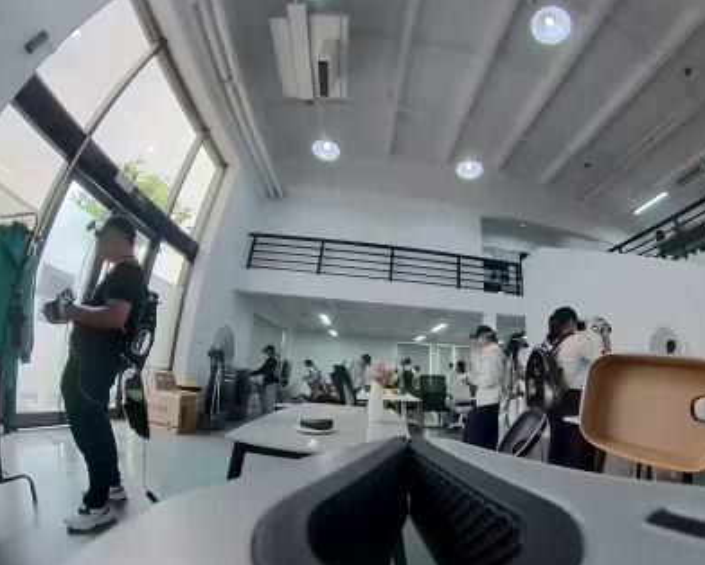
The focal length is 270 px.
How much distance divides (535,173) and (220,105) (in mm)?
6879

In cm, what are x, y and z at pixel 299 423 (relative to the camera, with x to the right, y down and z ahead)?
(-22.1, 54.5, 98.6)

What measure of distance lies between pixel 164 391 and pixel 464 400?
4241 millimetres

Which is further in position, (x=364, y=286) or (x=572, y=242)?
(x=572, y=242)

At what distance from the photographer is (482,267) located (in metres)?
5.36

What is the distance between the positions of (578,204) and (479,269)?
4003 mm

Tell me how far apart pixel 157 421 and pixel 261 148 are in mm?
4409

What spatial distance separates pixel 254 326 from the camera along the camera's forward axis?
6022 mm

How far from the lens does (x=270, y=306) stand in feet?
21.08

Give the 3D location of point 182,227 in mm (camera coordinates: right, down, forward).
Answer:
(-2620, -862, 3963)

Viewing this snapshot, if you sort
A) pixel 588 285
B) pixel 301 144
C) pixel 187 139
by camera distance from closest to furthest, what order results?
pixel 588 285
pixel 187 139
pixel 301 144

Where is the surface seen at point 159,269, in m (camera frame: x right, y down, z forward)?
(-2.675, -0.223, 3.486)

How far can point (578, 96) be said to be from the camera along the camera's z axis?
3.67m

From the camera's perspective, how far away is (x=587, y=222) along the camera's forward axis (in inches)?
224.12

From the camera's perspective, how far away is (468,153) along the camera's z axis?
574.5 cm

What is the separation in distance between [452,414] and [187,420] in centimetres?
399.0

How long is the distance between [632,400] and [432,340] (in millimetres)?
7314

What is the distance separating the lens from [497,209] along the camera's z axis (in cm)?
575.7

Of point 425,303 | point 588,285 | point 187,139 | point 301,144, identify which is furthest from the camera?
point 301,144

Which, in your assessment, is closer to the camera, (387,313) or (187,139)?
(187,139)

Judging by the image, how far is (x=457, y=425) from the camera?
3.98m

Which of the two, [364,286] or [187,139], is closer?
[187,139]

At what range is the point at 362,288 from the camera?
5115 millimetres
